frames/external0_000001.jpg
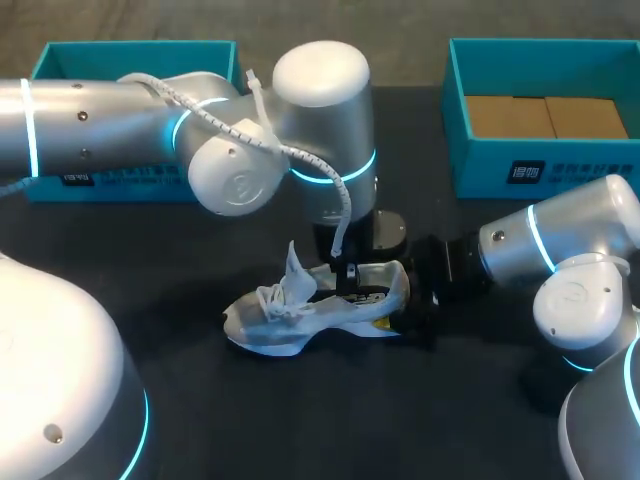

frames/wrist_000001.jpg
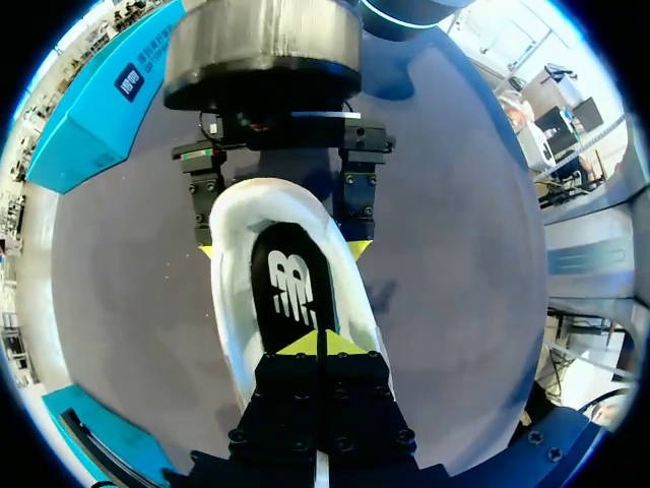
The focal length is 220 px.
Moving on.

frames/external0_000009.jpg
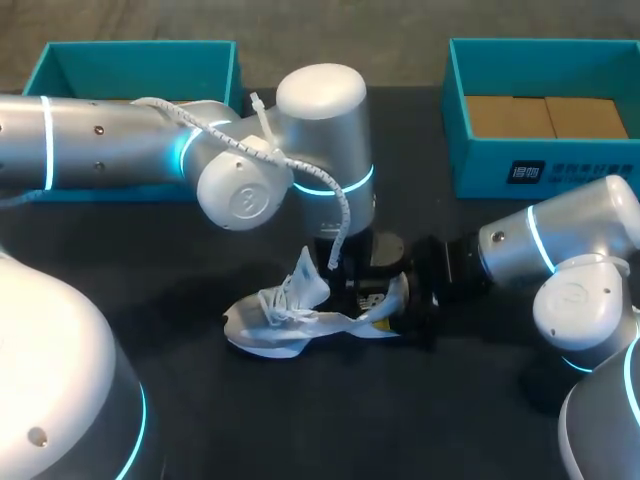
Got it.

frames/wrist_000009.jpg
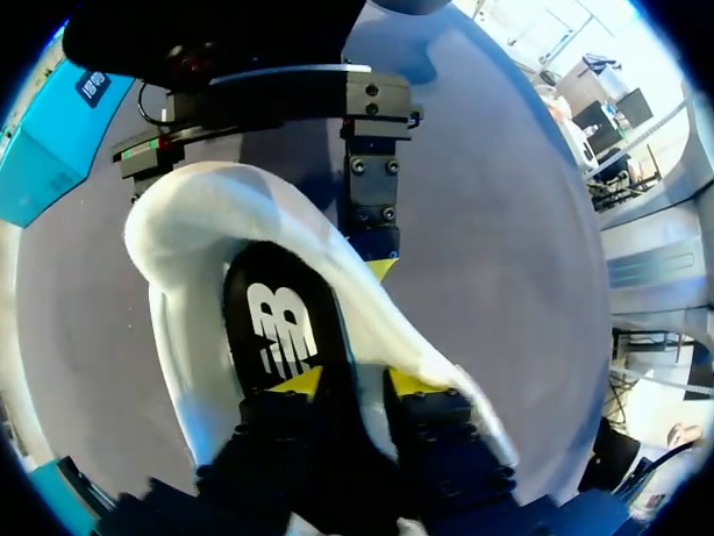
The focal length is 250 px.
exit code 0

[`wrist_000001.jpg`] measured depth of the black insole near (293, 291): 0.149 m
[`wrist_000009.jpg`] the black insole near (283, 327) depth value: 0.109 m
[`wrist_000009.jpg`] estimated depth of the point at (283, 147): 0.166 m
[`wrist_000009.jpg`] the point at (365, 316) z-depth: 0.081 m
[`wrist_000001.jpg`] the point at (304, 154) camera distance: 0.202 m
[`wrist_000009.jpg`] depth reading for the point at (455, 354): 0.159 m
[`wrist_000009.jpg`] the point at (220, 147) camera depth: 0.160 m
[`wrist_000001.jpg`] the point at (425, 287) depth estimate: 0.192 m
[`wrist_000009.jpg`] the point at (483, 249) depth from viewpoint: 0.175 m
